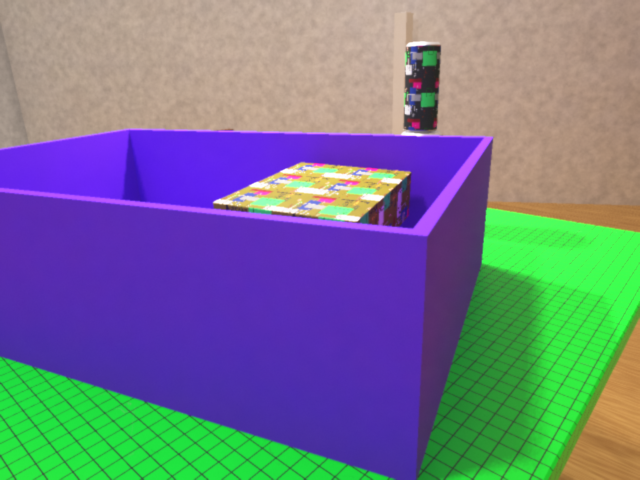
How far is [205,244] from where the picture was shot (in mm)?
312

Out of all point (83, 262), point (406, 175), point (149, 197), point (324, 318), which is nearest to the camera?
point (324, 318)

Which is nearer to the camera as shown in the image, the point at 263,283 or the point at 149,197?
the point at 263,283

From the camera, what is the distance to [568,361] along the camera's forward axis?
428 millimetres

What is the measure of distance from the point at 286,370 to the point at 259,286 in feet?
0.202

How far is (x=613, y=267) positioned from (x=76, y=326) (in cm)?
63.2

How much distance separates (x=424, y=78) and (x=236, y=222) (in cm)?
52.8

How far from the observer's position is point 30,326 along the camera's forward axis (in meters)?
0.425

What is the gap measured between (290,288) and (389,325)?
0.065 metres

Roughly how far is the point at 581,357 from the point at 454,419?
0.157 meters

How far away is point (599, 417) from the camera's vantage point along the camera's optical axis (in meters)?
1.475

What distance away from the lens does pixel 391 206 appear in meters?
0.547

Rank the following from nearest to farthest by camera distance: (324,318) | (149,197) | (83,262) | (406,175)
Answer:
(324,318) → (83,262) → (406,175) → (149,197)

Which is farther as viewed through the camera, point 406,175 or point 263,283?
point 406,175

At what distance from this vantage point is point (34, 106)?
14.935 feet

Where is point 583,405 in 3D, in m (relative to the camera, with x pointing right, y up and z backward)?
(0.207, -0.130, -0.373)

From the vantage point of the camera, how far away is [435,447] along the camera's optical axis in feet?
1.102

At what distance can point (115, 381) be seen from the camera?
400 millimetres

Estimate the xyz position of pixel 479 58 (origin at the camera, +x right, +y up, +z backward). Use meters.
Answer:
(1.197, 1.362, -3.553)

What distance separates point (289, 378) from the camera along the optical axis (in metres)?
0.319

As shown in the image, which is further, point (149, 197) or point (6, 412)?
point (149, 197)

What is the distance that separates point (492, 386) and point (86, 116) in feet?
15.963

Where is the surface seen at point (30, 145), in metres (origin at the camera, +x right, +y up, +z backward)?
(-0.401, 0.131, -0.655)
